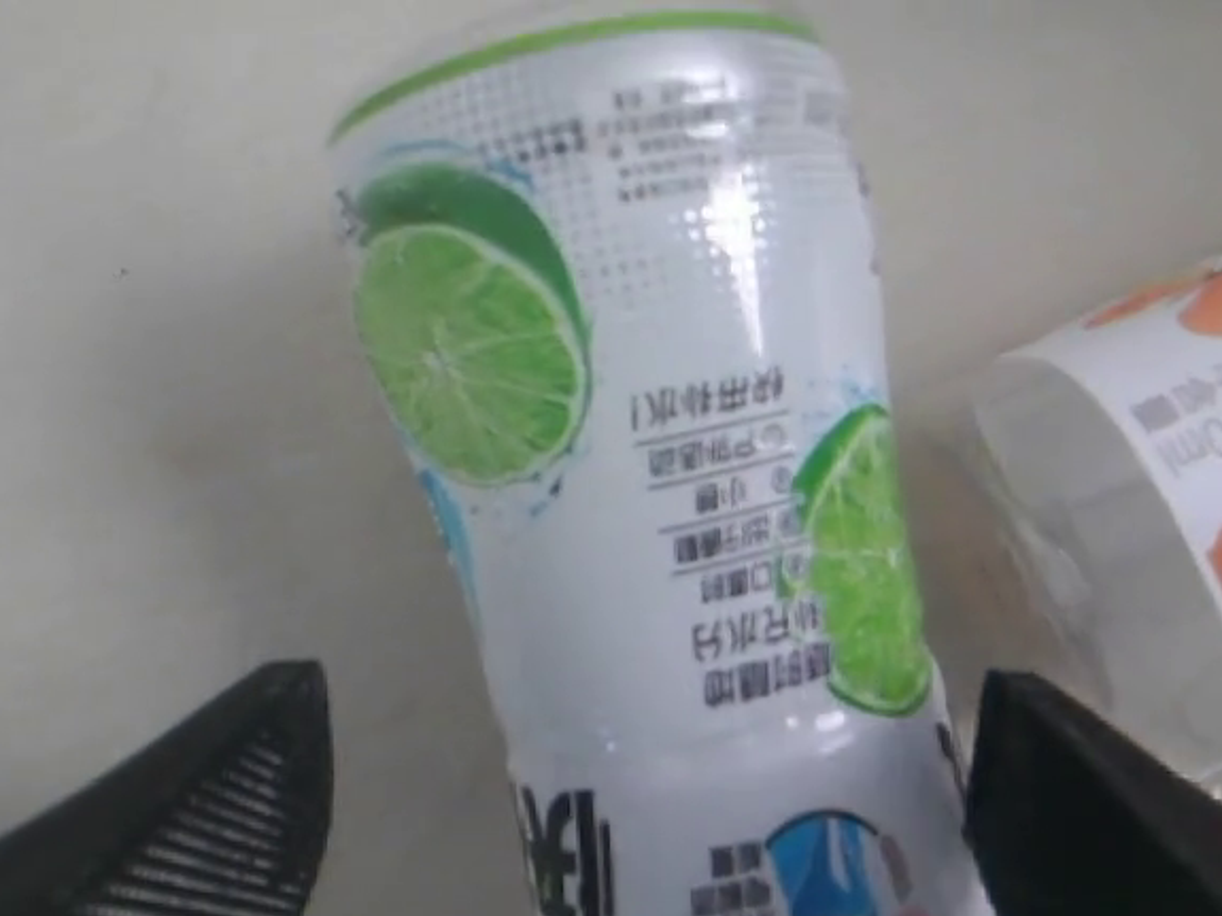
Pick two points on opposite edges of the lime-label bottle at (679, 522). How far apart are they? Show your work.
Real size ~ 5.4 cm
Edges: (452, 558), (896, 489)
Size in pixels = sqrt((896 - 452)**2 + (558 - 489)**2) = 449 px
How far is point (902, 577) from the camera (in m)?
0.126
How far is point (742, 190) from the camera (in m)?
0.110
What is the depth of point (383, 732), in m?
0.180
